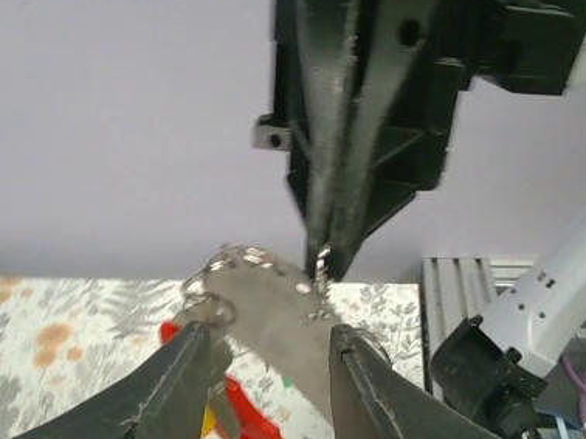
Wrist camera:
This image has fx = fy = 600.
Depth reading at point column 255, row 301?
0.174 m
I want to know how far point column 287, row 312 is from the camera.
0.175 m
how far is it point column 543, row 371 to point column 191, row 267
0.556 m
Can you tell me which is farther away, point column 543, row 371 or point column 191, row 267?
point column 191, row 267
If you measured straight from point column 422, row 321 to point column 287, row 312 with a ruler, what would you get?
0.620 m
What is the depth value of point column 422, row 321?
0.764 m
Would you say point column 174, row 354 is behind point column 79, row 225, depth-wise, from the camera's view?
no
